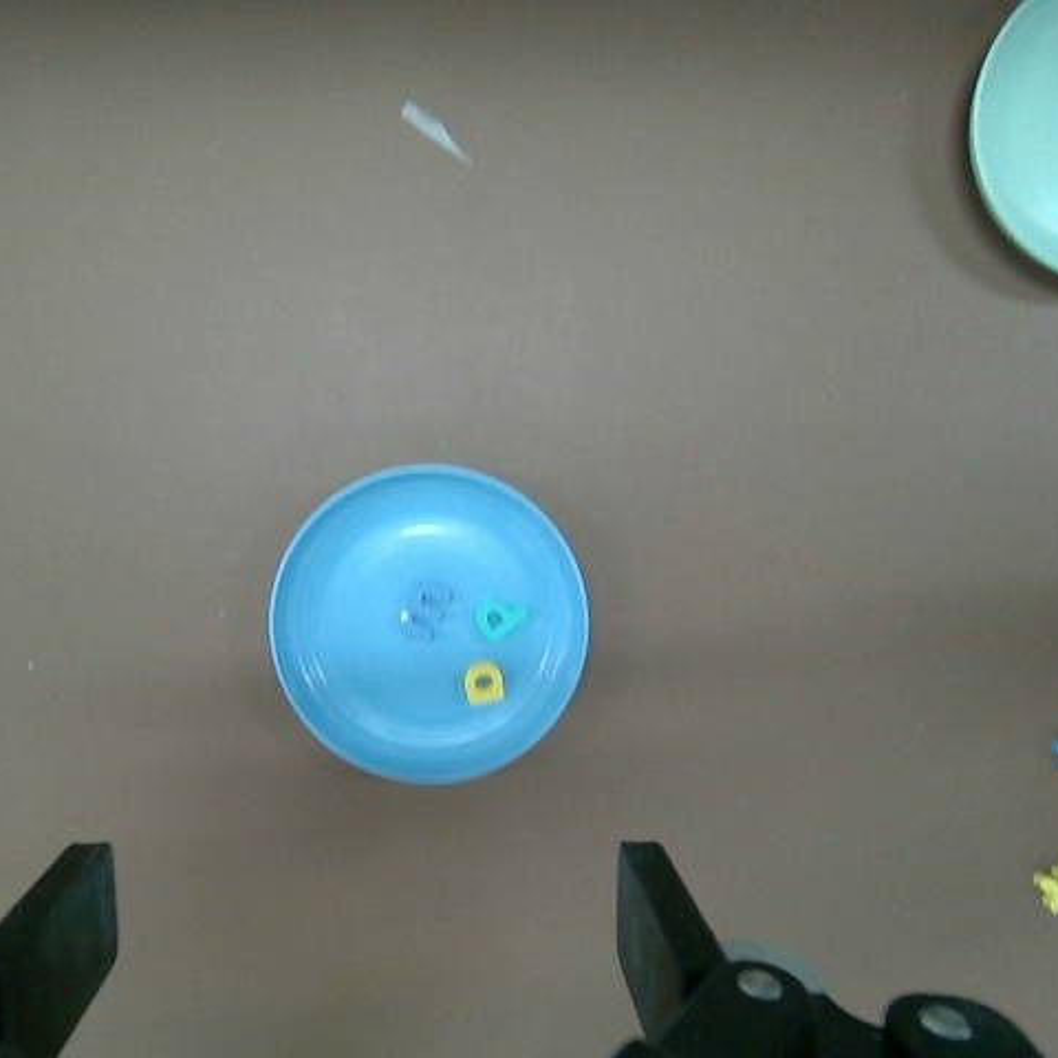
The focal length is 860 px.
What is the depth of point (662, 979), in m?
0.122
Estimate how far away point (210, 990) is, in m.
0.568
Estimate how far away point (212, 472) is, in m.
0.546
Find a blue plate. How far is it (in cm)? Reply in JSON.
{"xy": [428, 574], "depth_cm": 54.3}
